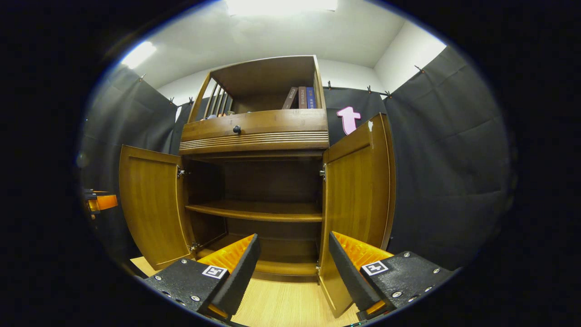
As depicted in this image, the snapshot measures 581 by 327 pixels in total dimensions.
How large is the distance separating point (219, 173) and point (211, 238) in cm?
44.4

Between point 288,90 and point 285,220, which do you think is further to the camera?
point 288,90

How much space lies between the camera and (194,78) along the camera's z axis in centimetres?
136.0

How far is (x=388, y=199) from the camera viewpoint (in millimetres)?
134

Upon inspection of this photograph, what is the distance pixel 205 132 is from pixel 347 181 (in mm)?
510

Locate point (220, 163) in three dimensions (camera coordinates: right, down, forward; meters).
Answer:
(-0.427, -0.022, 0.796)

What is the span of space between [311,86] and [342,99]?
484mm

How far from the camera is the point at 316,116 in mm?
458

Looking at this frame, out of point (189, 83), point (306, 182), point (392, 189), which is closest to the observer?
point (392, 189)

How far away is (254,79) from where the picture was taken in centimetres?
71.0

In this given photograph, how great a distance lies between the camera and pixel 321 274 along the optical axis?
388 mm

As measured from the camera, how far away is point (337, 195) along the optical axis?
33.5 cm

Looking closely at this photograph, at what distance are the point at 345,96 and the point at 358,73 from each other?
1.467 m

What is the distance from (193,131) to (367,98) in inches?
56.80

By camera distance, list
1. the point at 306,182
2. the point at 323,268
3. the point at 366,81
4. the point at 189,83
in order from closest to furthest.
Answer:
the point at 323,268 → the point at 306,182 → the point at 189,83 → the point at 366,81

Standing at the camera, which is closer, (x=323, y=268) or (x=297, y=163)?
(x=323, y=268)

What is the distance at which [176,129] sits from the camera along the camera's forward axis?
103.7 centimetres

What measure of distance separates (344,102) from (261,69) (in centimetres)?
81.2

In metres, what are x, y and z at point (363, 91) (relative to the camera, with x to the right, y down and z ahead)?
(0.733, -0.873, 1.151)

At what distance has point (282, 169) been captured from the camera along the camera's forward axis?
842mm

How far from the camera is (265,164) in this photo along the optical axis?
33.51 inches

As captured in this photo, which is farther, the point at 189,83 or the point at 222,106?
the point at 189,83

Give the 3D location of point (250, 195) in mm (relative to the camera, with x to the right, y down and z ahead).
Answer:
(-249, 193, 836)
